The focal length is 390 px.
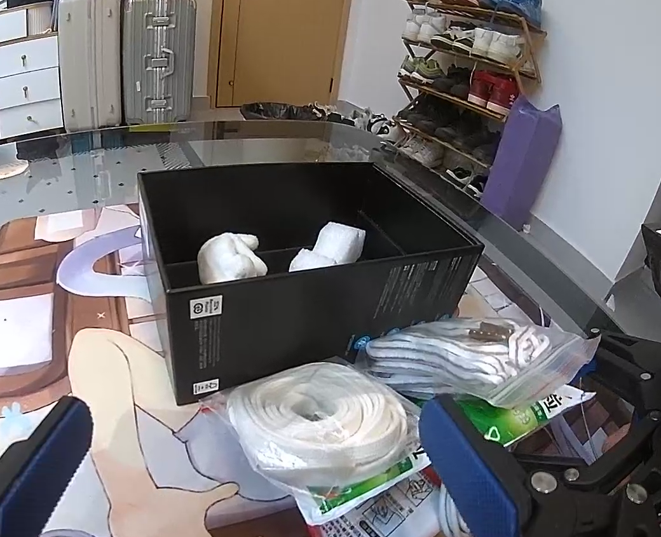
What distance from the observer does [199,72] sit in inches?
88.79

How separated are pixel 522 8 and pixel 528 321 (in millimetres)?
1490

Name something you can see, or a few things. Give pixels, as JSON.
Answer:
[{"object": "bagged white strap coil", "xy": [316, 422]}]

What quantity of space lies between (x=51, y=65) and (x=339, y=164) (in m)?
1.86

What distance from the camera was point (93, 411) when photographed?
0.507ft

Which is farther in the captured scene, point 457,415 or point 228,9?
point 228,9

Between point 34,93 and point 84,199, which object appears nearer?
point 84,199

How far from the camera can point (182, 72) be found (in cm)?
173.3

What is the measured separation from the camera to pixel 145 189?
7.61 inches

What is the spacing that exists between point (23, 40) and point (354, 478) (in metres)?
2.05

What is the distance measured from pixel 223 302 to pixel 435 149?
6.157 feet

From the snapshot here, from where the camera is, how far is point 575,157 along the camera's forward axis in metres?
1.34

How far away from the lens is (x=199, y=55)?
2.18 meters

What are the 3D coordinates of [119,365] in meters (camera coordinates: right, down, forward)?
(-0.111, 0.052, 0.180)

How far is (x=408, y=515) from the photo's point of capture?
123 mm

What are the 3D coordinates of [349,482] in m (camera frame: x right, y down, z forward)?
(0.009, 0.072, 0.119)

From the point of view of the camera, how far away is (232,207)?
0.25 metres

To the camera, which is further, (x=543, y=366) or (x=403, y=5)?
(x=403, y=5)
